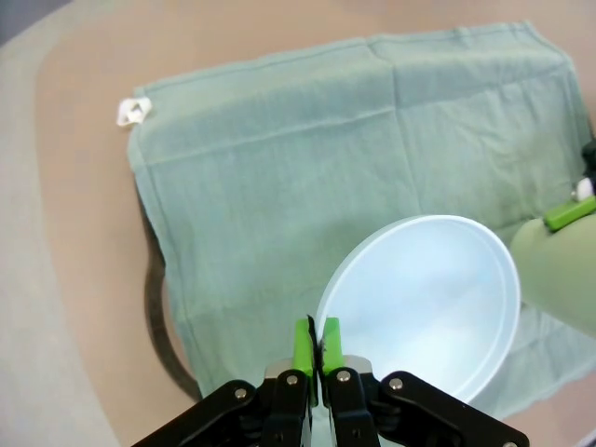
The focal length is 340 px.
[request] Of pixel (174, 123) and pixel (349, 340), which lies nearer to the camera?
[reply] Pretty sure it's pixel (349, 340).
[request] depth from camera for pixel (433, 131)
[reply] I'd estimate 0.238 meters.
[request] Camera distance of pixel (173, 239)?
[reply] It's 0.219 meters away.
